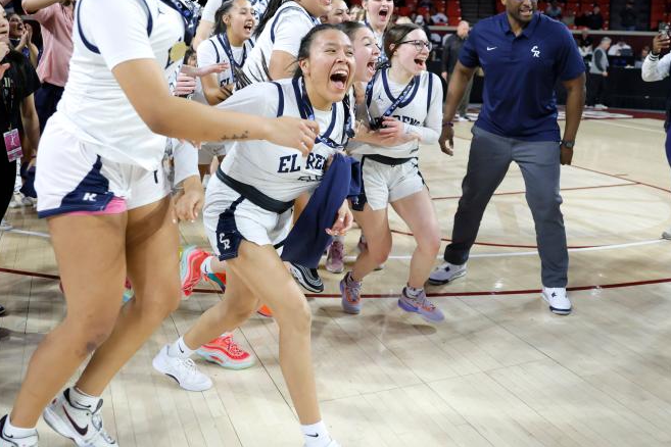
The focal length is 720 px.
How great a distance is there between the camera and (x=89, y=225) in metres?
2.15

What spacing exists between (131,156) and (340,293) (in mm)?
2475

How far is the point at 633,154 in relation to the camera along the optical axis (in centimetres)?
1018

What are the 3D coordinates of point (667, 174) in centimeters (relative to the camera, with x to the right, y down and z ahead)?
(398, -60, 877)

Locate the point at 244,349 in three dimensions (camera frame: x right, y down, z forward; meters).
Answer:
(-0.46, 0.63, 3.64)

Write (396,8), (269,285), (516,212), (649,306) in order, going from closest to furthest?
1. (269,285)
2. (649,306)
3. (516,212)
4. (396,8)

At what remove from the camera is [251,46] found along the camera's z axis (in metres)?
5.21

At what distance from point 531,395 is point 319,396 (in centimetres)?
93

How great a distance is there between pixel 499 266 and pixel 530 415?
7.03ft

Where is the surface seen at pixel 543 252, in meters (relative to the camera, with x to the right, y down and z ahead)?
(1.24, 0.17, 4.36)

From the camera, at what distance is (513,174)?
28.2ft

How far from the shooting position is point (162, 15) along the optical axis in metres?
1.98

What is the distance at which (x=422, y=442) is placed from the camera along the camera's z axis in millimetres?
2836

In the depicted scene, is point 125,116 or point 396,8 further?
point 396,8

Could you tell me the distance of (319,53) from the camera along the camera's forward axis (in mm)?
2693

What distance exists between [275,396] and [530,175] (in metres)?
2.10

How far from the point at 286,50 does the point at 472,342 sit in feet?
5.83

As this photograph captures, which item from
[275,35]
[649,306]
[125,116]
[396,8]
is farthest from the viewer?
[396,8]

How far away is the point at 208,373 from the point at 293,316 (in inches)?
43.5

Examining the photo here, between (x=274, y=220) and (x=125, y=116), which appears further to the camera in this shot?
(x=274, y=220)

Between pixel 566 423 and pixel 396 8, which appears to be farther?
pixel 396 8

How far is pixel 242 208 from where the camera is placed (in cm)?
271

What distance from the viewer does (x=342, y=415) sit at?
3.01 m
